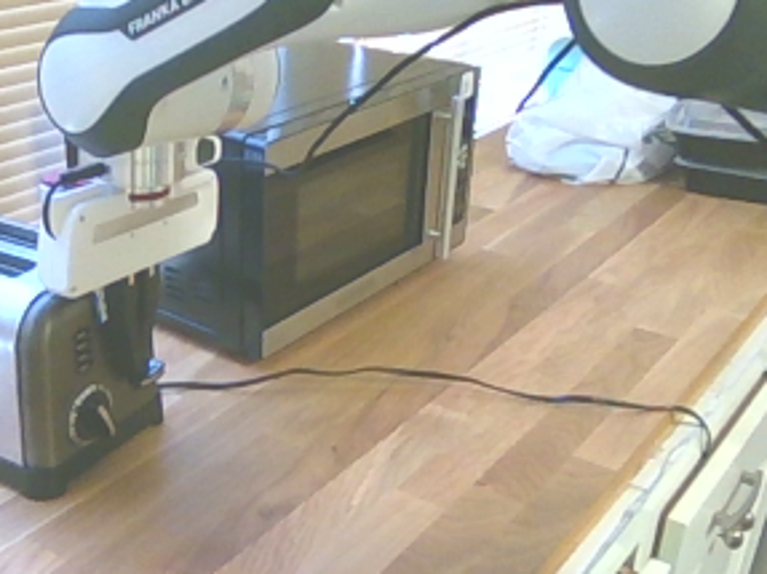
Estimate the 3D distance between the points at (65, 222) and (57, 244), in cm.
1.8
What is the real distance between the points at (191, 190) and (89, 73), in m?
0.254
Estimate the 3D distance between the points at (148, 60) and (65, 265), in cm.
21.3
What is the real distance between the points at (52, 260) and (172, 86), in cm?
21.6
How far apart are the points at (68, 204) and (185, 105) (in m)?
0.143
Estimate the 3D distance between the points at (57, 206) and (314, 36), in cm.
28.0
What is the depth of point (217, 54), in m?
0.635
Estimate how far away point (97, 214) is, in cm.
83.9
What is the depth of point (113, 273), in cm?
87.4
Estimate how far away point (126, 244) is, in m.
0.878
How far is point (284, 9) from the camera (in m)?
0.598
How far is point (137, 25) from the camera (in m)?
0.662
